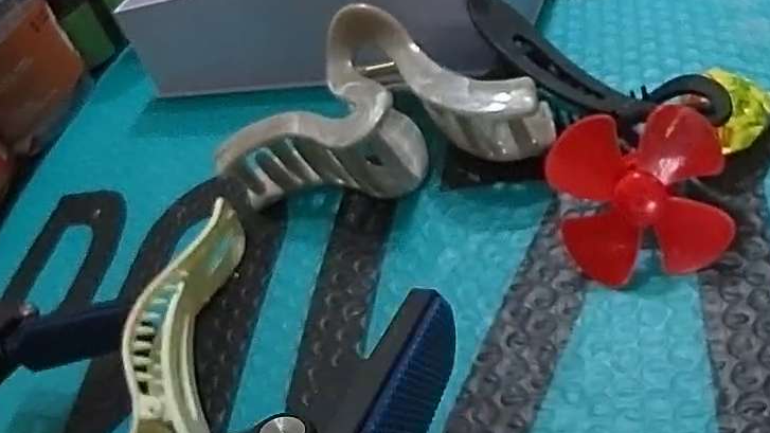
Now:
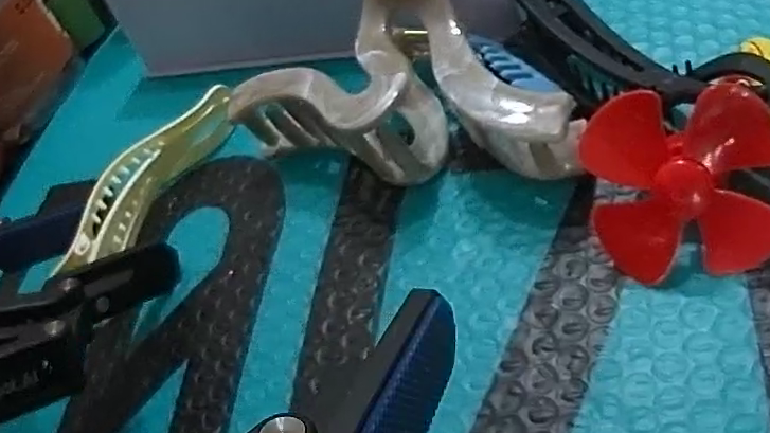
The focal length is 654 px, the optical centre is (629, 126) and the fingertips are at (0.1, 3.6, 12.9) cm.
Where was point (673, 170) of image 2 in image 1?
[629, 183]
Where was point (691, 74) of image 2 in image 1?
[646, 97]
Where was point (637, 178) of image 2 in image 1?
[598, 192]
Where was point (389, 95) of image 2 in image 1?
[375, 114]
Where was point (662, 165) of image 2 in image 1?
[620, 179]
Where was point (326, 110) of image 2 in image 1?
[320, 135]
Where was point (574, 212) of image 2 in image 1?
[547, 224]
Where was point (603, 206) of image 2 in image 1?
[571, 219]
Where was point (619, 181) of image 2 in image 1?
[583, 196]
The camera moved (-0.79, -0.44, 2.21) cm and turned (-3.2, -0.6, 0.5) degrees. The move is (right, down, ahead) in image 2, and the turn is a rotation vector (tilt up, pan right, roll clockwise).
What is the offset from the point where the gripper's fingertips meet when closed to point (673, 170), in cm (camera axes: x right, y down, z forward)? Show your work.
In image 1: (629, 183)
Lens distortion: small
With the camera's turn undone = (629, 183) rotated by (3.2, 0.6, -0.5) degrees = (636, 146)
Shift in x = 636 - 673 = -37 px
Pixels from centre = 636 - 629 = 7 px
Depth = (focal length * move right - pixels from centre * move ahead) / shift = (654 * (-0.79) - 7 * 2.21) / (-37) = (-516.66 - 15.47) / (-37) = -532.13 / (-37) = 14.4 cm
Right of the camera = (x - centre x) * depth / focal length = (673 - 629) * 14.4 / 654 = 1.0 cm
Down from the camera = (y - centre y) * depth / focal length = (170 - 126) * 14.4 / 654 = 1.0 cm
Offset = (right, down, depth) - fingertips = (1.0, 1.0, 14.4) - (0.1, 3.6, 12.9) = (0.9, -2.6, 1.5) cm
Would the fingertips close on that exact spot? no
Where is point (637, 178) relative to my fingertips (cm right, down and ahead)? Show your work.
In image 1: (598, 192)
Lens distortion: small
With the camera's turn undone = (598, 192) rotated by (3.2, 0.6, -0.5) degrees = (605, 155)
Shift in x = 605 - 637 = -32 px
Pixels from centre = 605 - 629 = -24 px
Depth = (focal length * move right - pixels from centre * move ahead) / shift = (654 * (-0.79) - (-24) * 2.21) / (-32) = (-516.66 - (-53.04)) / (-32) = -463.62 / (-32) = 14.5 cm
Right of the camera = (x - centre x) * depth / focal length = (637 - 629) * 14.5 / 654 = 0.2 cm
Down from the camera = (y - centre y) * depth / focal length = (178 - 126) * 14.5 / 654 = 1.2 cm
Offset = (right, down, depth) - fingertips = (0.2, 1.2, 14.5) - (0.1, 3.6, 12.9) = (0.1, -2.4, 1.6) cm
Would the fingertips close on that exact spot? no
